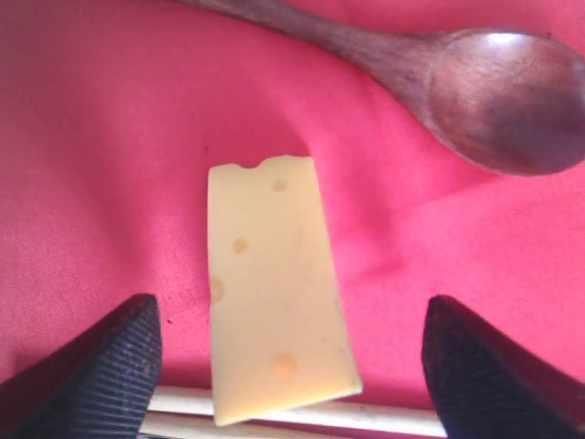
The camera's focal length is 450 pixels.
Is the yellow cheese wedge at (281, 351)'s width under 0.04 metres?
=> yes
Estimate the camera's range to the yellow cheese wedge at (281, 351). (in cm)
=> The yellow cheese wedge at (281, 351) sits about 10 centimetres away.
